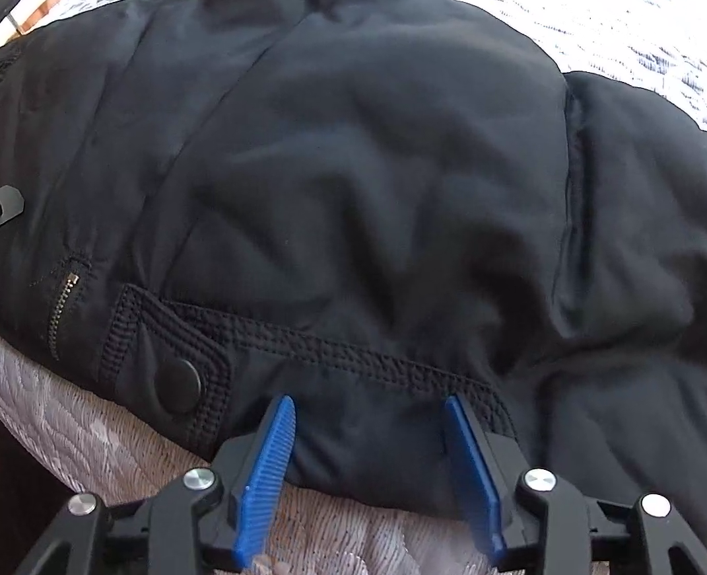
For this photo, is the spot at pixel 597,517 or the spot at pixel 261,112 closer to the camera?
The spot at pixel 597,517 is nearer.

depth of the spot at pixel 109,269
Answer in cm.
I'd estimate 14.6 cm.

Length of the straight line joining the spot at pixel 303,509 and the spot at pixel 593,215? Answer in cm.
Just about 16.1 cm.

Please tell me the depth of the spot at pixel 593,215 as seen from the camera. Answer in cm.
It's roughly 14.2 cm from the lens.

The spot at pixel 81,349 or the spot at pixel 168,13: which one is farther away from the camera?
The spot at pixel 168,13 is the farther one.

